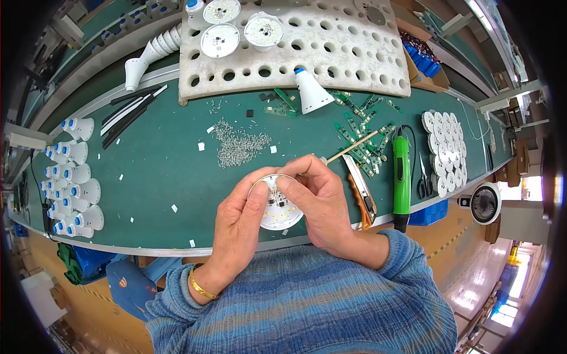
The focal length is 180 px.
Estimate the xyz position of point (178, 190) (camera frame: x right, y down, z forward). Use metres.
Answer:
(-0.200, 0.027, 0.318)

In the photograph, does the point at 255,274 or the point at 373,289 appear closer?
the point at 373,289

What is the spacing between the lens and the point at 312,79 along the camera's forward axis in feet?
0.976

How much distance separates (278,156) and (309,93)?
5.17 inches

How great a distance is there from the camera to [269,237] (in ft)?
1.094

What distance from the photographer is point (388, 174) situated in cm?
37.4

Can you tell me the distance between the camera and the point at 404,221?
0.342 metres

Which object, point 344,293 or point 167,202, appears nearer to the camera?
point 344,293

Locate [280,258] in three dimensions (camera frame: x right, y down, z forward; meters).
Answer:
(0.001, 0.132, 0.275)

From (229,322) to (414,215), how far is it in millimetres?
1046

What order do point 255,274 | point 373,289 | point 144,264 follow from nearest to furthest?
point 373,289 < point 255,274 < point 144,264

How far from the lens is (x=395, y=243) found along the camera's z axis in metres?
0.233

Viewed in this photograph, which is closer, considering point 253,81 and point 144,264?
point 253,81

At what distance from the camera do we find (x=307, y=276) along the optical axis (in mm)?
211

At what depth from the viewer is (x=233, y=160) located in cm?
33.0

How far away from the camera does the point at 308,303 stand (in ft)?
0.548

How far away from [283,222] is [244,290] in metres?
0.100

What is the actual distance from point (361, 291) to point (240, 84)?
384 mm

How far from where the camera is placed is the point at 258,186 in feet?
0.648

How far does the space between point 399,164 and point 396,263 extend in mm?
224

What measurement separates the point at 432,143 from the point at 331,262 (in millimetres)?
437

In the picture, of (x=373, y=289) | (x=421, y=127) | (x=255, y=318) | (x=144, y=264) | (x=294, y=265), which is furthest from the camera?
(x=144, y=264)

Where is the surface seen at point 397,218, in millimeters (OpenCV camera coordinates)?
(272, 98, 351)
